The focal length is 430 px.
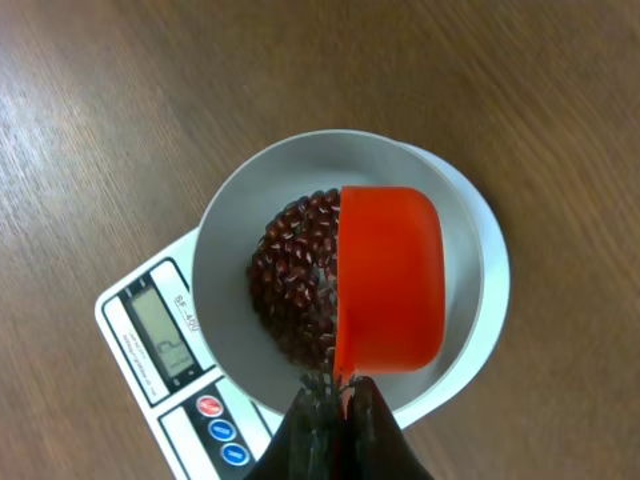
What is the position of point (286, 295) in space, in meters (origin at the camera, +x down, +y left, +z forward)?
(0.027, 0.016, 0.214)

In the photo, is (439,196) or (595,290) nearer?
(439,196)

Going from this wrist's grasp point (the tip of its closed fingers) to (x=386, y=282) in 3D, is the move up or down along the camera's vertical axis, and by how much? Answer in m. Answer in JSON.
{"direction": "up", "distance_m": 0.024}

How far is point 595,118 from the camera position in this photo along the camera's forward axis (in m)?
0.253

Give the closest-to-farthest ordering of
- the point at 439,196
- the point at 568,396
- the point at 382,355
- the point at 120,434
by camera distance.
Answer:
the point at 382,355 < the point at 439,196 < the point at 568,396 < the point at 120,434

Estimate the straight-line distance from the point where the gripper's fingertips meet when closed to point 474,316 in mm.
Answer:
88

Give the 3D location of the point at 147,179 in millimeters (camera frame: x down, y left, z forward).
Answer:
(-40, 112, 289)

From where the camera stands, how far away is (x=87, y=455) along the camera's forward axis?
0.878 ft

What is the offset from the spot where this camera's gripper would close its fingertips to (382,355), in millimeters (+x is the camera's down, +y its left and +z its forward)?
(-6, -10, 13)

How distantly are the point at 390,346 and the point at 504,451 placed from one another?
0.177 m

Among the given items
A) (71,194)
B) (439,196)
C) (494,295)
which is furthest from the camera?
(71,194)

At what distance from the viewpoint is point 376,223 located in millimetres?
111

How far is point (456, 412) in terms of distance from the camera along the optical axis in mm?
239

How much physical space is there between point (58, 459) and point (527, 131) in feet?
1.144

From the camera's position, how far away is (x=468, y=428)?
0.237 meters

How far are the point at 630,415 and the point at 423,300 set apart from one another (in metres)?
0.204

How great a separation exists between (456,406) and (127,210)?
23.6cm

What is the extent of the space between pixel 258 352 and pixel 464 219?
0.356 feet

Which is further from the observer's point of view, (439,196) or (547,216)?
(547,216)

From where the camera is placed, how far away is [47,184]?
29.9 centimetres

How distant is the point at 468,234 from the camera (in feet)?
0.564

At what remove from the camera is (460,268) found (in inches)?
7.13

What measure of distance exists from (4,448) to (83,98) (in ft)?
0.754

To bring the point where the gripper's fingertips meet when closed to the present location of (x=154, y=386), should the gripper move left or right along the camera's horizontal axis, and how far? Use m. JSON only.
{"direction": "left", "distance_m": 0.099}

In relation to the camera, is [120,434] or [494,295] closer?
[494,295]

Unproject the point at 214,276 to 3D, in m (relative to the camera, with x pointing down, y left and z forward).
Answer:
(0.016, 0.046, 0.194)

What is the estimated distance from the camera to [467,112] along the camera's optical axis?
264 millimetres
